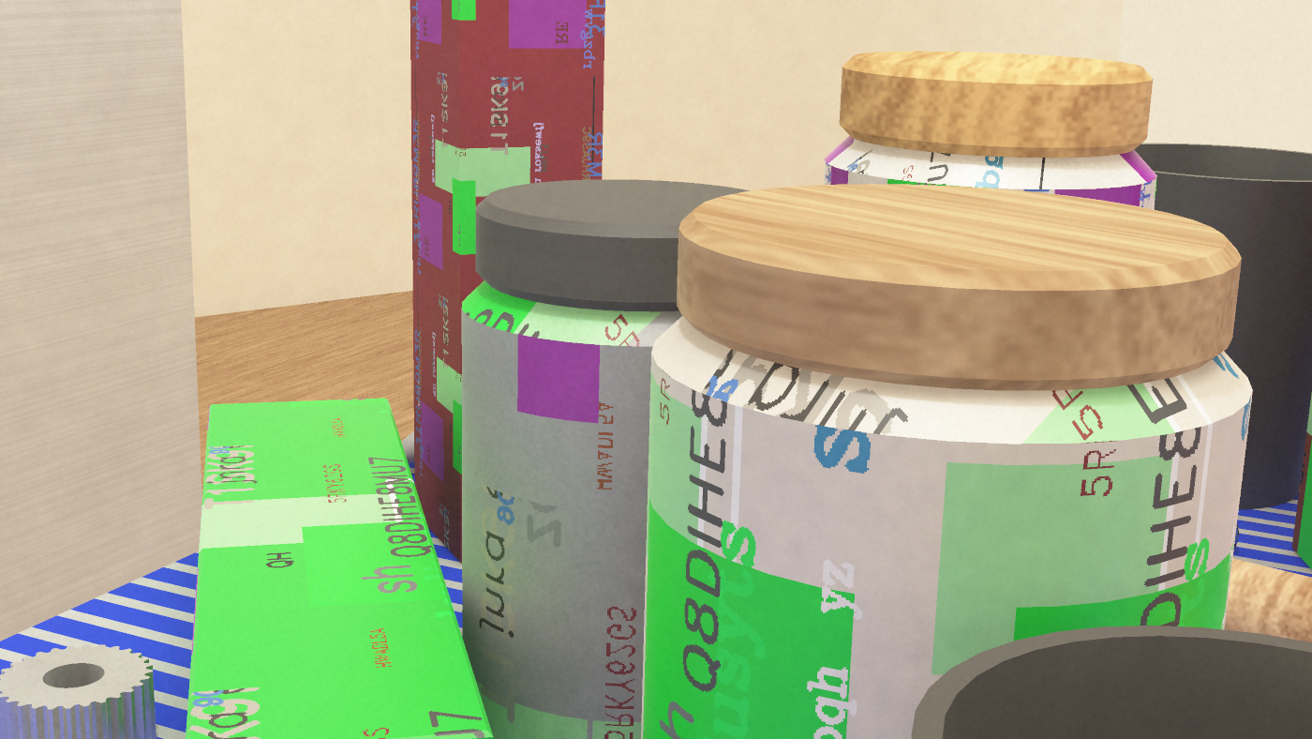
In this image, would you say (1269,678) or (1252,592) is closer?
(1269,678)

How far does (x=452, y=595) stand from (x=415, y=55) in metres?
0.14

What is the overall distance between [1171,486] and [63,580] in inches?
28.92

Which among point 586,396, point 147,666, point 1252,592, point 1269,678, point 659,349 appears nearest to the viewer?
point 1269,678

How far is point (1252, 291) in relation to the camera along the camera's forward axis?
470 mm

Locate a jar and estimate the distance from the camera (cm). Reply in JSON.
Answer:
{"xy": [927, 445], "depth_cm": 20.1}

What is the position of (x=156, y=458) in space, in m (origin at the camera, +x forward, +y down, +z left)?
(0.891, 0.047, 0.267)

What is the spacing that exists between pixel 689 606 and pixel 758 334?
4.0 centimetres

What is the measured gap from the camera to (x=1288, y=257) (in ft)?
1.53

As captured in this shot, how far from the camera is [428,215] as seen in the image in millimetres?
437

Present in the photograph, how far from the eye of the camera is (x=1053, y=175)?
0.966ft

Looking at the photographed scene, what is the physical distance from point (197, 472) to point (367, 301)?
300.4cm

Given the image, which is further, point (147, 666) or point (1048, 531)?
point (147, 666)

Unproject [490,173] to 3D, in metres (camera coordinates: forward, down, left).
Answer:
(0.413, -0.049, 0.041)

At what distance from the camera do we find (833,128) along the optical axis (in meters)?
4.81

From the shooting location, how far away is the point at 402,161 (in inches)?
154.77

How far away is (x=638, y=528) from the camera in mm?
289

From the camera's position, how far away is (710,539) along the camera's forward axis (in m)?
0.22
